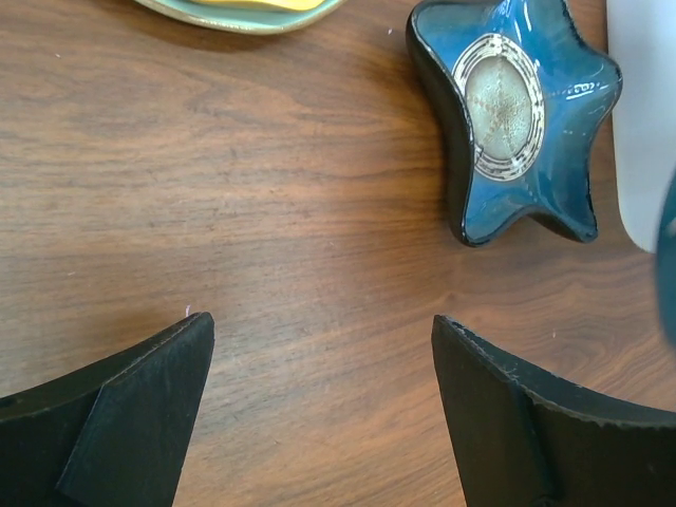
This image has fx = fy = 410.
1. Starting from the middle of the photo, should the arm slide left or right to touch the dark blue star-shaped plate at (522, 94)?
Right.
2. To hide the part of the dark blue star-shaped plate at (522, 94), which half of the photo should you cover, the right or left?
Right.
